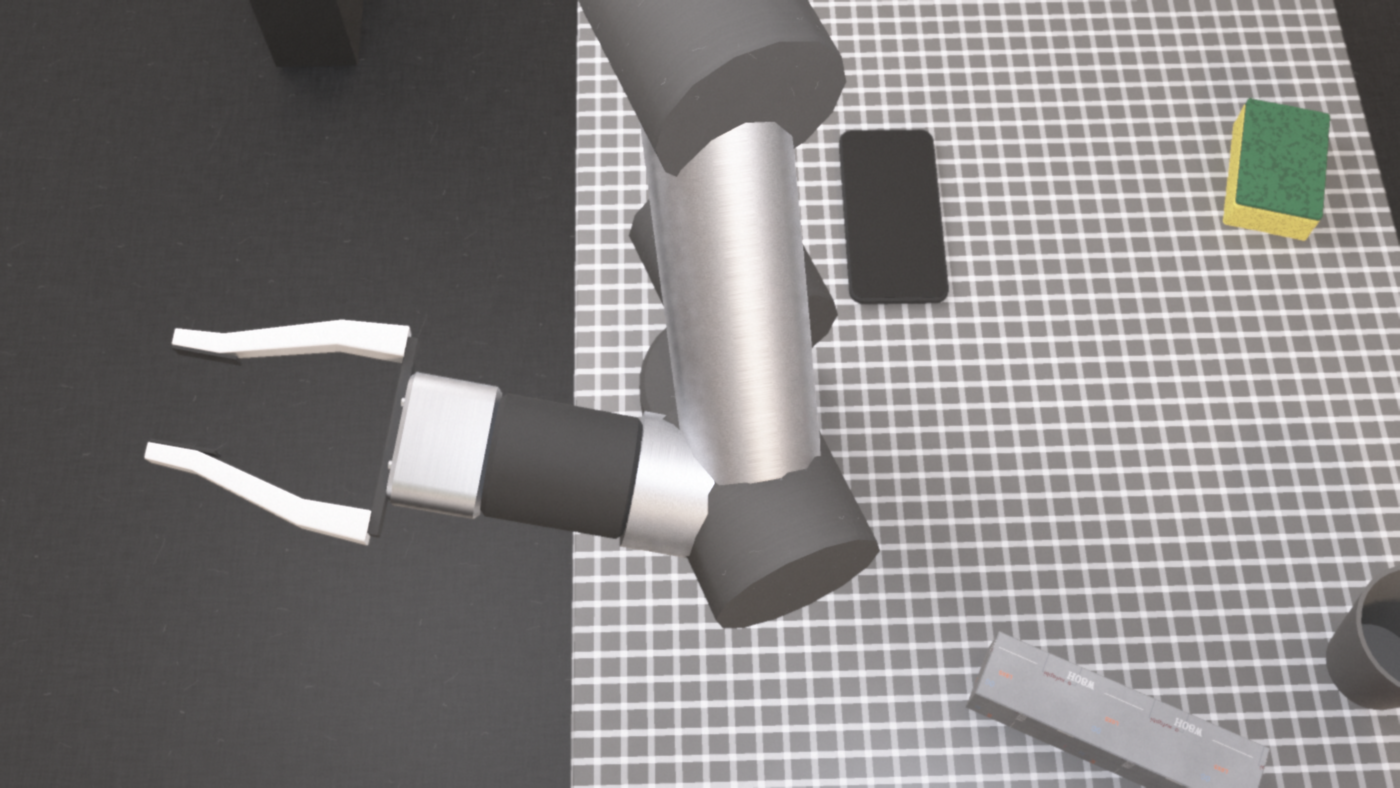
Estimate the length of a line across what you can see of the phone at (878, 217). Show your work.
True size ≈ 7.6 cm
Opposite edges: (844, 220), (940, 213)
Size in the image = √((940 − 844)² + (220 − 213)²) = 96 px
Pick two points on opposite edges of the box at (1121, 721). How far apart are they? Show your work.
True size ≈ 5.5 cm
Opposite edges: (1101, 767), (1135, 690)
Size in the image = √((1135 − 1101)² + (767 − 690)²) = 84 px
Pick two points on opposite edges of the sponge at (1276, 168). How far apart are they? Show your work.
True size ≈ 7.2 cm
Opposite edges: (1229, 163), (1325, 174)
Size in the image = √((1325 − 1229)² + (174 − 163)²) = 97 px
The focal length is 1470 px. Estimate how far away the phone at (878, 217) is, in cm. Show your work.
Distance from the camera = focal length × true size ÷ size in the image = 1470 × 7.6 ÷ 96 = 116.4 cm
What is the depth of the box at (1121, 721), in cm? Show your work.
Distance from the camera = focal length × true size ÷ size in the image = 1470 × 5.5 ÷ 84 = 96.2 cm
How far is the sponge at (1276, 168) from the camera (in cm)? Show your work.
Distance from the camera = focal length × true size ÷ size in the image = 1470 × 7.2 ÷ 97 = 109.1 cm
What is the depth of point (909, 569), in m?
1.037
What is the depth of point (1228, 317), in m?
1.125
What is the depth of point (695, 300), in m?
0.723
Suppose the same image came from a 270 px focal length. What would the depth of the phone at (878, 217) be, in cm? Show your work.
Distance from the camera = focal length × true size ÷ size in the image = 270 × 7.6 ÷ 96 = 21.4 cm
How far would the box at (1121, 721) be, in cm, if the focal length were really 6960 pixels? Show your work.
Distance from the camera = focal length × true size ÷ size in the image = 6960 × 5.5 ÷ 84 = 455.7 cm
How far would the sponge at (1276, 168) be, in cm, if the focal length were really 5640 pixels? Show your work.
Distance from the camera = focal length × true size ÷ size in the image = 5640 × 7.2 ÷ 97 = 418.6 cm
